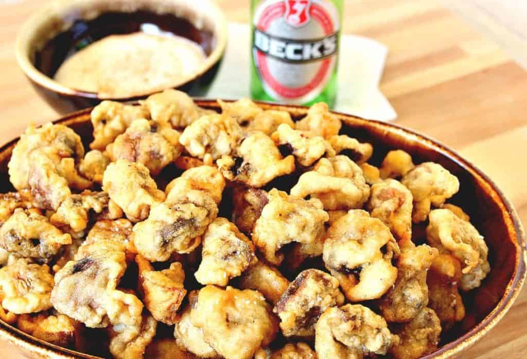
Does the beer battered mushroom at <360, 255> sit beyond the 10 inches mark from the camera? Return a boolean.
true
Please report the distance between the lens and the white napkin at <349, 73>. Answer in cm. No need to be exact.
66 centimetres
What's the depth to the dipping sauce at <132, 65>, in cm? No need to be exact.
62 centimetres
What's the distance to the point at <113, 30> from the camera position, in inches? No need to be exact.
26 inches
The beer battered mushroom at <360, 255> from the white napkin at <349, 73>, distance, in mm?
256 millimetres
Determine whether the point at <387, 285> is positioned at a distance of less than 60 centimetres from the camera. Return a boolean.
true
